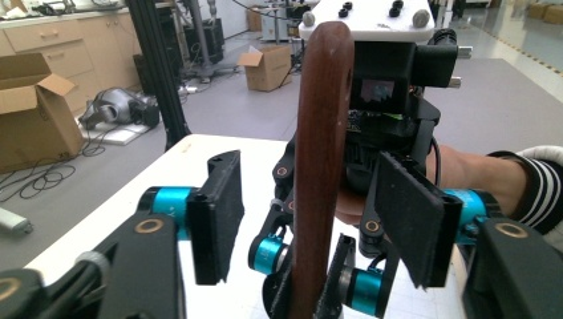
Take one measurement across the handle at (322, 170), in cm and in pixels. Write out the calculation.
Physical size ~ 1.2 cm
Endpoints: (295, 168), (340, 172)
Size in the image = sqrt((340 - 295)**2 + (172 - 168)**2) = 45 px
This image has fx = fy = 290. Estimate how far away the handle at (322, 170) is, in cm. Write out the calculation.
Distance from the camera = focal length * physical size / size in the image = 290 * 1.2 / 45 = 7.7 cm
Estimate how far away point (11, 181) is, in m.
1.784
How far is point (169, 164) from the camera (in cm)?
61.0
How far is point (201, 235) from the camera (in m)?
0.070
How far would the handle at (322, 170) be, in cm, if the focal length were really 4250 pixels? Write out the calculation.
Distance from the camera = focal length * physical size / size in the image = 4250 * 1.2 / 45 = 113.3 cm
